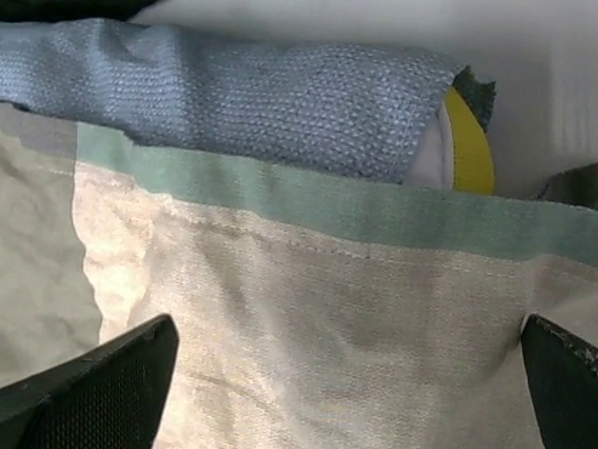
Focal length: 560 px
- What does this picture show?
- A close-up of a beige cloth with a green band along its edge, next to a blue-grey knitted-looking fabric, with dark gripper fingers at the lower corners.
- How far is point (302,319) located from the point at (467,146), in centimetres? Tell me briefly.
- The distance is about 7.5 centimetres.
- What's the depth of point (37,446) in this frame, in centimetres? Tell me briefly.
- 8.5 centimetres.
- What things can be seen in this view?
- A beige cloth with a green edge, a blue-grey textured fabric, a yellow curved item, some dark green material, a pale surface and two dark gripper fingers.
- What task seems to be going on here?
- The gripper seems to be handling or reaching for a piece of cloth.
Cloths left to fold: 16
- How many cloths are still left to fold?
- 16 cloths
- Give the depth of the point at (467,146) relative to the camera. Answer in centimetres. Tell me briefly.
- Depth: 17.3 centimetres.
